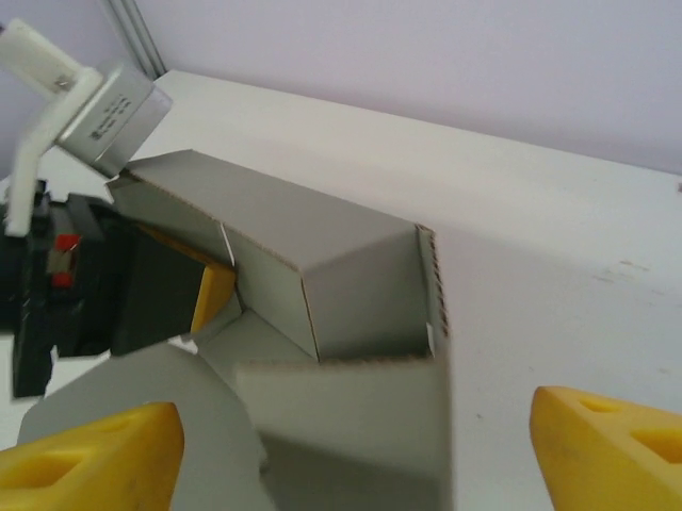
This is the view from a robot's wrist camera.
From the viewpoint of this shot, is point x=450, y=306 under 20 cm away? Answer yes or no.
No.
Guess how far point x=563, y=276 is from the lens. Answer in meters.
0.355 m.
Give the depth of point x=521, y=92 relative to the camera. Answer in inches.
17.3 in.
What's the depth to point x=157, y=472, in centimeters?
8.4 cm.
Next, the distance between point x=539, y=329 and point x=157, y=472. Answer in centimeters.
31.1 cm.
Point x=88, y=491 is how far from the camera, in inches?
2.5 in.
